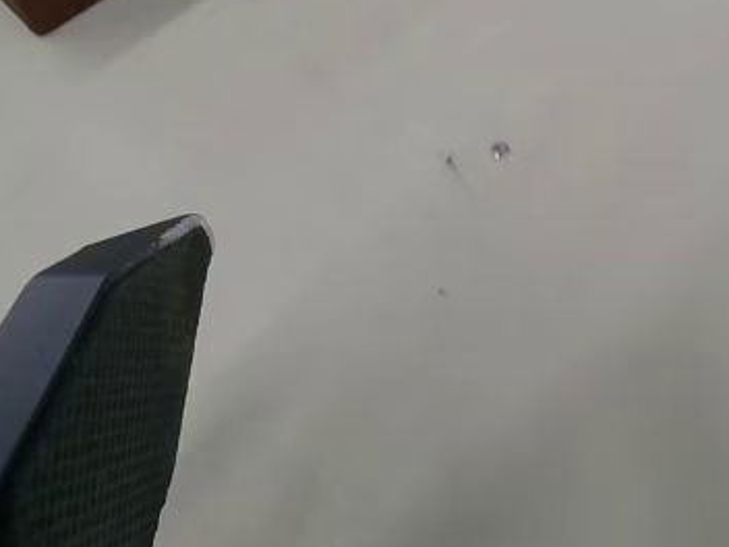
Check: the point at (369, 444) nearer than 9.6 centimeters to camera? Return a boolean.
false

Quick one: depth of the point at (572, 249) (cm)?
15.2 centimeters

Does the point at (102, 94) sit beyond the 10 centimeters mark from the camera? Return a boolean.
true

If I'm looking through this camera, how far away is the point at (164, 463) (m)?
0.088 meters

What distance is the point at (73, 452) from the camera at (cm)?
6.7 centimeters

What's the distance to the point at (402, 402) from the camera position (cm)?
14.2 centimeters

